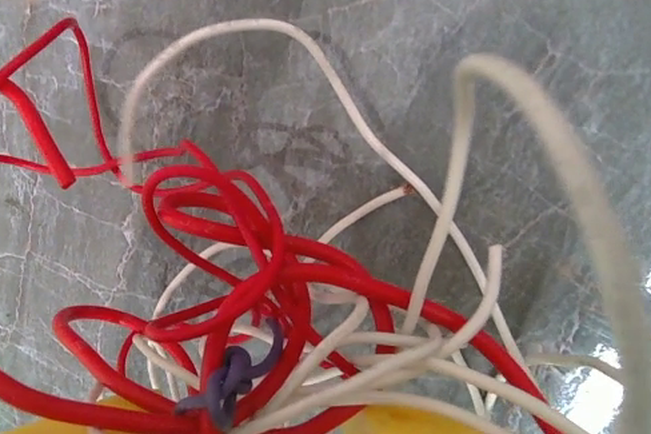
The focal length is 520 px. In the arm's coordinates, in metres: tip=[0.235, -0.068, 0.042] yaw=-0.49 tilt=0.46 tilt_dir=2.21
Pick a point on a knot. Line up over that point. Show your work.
Knot: at (230, 381)
Where the gripper would land: (256, 409)
Offset right in the picture ≈ 0.002 m
Offset up in the picture ≈ 0.013 m
Picture right, in the arm's axes = (cos(yaw), sin(yaw)) = (cos(-0.49), sin(-0.49)) = (0.882, -0.471)
Picture up, in the arm's axes = (-sin(yaw), cos(yaw)) = (0.471, 0.882)
Move = offset right · picture right + offset up · picture up = 0.002 · (0.882, -0.471) + 0.013 · (0.471, 0.882) = (0.008, 0.011) m
Target = tip + move = (0.235, -0.068) + (0.008, 0.011) = (0.243, -0.057) m
Length of the move = √(0.008² + 0.011²) = 0.014 m
Lined up already (within 0.02 m)? 0.014 < 0.02, so yes
